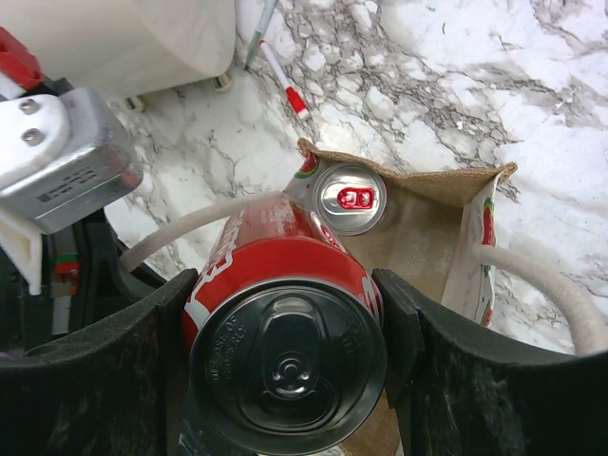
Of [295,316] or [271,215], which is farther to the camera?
[271,215]

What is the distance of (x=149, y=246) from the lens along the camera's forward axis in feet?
0.684

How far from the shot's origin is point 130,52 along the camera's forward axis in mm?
306

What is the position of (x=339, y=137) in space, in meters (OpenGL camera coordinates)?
(0.036, 0.099, -0.401)

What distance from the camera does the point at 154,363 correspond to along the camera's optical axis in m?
0.099

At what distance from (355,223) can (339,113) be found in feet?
0.625

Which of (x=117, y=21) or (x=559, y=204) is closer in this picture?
(x=117, y=21)

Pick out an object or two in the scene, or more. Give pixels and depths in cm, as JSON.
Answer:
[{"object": "red can", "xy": [285, 304], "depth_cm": 10.1}, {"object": "red-and-white pen", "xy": [285, 85], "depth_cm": 41.9}, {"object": "bag", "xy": [428, 223], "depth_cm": 36.2}]

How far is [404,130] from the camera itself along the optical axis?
381mm

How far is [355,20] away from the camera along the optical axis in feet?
1.326

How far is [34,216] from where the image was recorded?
0.122 m

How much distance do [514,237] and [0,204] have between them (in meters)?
0.368

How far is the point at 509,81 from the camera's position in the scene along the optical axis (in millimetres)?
353

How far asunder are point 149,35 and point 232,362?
282mm

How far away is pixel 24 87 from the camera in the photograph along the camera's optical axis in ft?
0.428

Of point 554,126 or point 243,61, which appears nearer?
point 554,126

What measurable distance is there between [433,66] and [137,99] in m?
0.362

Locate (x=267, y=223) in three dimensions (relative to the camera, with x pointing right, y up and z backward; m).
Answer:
(-0.014, 0.002, -0.133)
